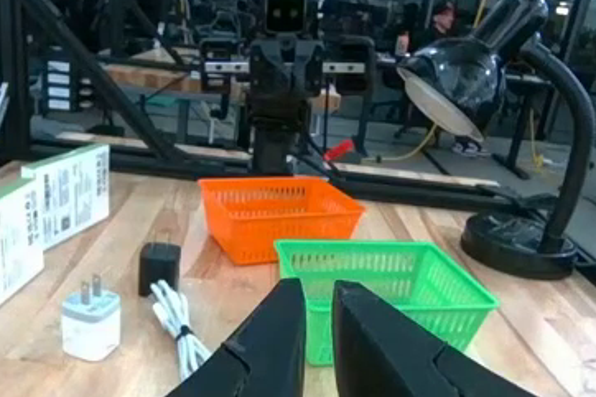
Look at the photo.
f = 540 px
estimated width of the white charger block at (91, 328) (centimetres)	3.9
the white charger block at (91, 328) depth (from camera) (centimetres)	36.3
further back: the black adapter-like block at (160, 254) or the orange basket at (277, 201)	orange basket
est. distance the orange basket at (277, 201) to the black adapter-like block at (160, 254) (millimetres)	215
